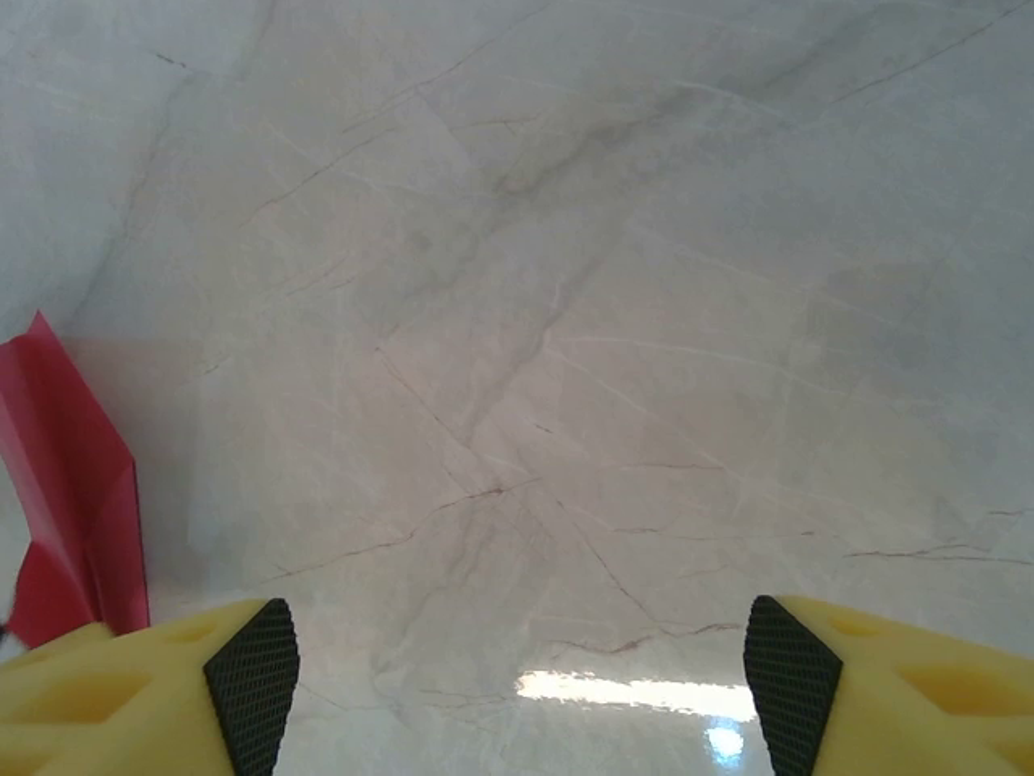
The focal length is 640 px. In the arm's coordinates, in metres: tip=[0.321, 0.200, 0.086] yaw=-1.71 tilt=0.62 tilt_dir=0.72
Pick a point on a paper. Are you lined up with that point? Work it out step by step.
Paper: at (65, 485)
Spot straight below the gripper: (661, 509)
Offset right in the image ≈ -0.257 m
Offset up in the image ≈ -0.016 m, ignoring height (the point only appears above the landing spot because of the viewpoint)
Image right, in the arm's axes = (cos(yaw), sin(yaw)) = (cos(-1.71), sin(-1.71)) = (-0.139, -0.990)
Image up, in the arm's axes = (-sin(yaw), cos(yaw)) = (0.990, -0.139)
Move = offset right × image right + offset up × image up = -0.257 × (-0.139, -0.990) + (-0.016) × (0.990, -0.139) = (0.020, 0.257) m
Target = tip + move = (0.321, 0.200) + (0.020, 0.257) = (0.341, 0.457) m
Length of the move = √(0.020² + 0.257²) = 0.258 m
Lined up (within 0.02 m)? 0.258 ≥ 0.02, so no
